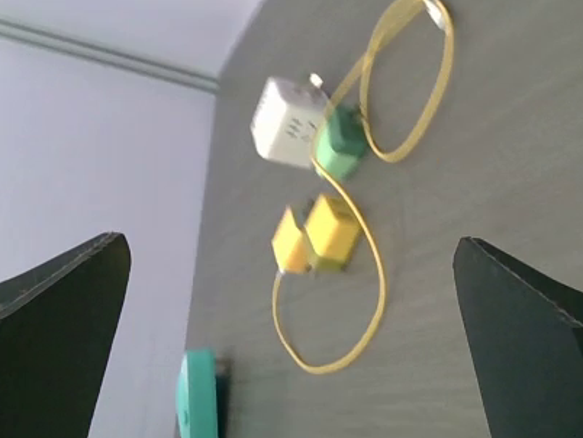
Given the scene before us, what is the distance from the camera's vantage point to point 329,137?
0.430 metres

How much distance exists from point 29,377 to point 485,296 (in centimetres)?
9.3

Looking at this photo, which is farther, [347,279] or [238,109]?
[238,109]

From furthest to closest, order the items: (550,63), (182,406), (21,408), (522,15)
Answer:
(182,406)
(522,15)
(550,63)
(21,408)

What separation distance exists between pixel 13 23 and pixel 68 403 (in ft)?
3.194

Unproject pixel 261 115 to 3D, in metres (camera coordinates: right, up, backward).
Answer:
(-0.027, 0.094, -0.507)

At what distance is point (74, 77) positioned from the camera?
96.3cm

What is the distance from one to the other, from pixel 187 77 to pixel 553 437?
3.292 feet

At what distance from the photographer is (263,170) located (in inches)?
25.94

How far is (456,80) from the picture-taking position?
0.335m

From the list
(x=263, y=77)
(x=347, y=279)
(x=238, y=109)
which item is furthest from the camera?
(x=238, y=109)

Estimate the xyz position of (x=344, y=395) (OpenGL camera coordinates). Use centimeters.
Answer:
(3.6, -12.0, -39.7)

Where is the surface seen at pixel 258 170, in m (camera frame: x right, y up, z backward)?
(-0.039, 0.059, -0.677)

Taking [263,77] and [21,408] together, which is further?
[263,77]

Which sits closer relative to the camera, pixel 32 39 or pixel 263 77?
pixel 263 77

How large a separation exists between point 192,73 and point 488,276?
97.2 centimetres

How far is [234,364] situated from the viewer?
2.057 ft

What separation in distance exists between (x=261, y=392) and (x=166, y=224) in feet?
1.581

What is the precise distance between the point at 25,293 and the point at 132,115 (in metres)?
0.936

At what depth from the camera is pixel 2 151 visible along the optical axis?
2.909ft

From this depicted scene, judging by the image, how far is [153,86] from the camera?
1016mm

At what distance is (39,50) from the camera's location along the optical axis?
95.1 cm

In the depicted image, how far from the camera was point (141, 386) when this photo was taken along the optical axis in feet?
2.878
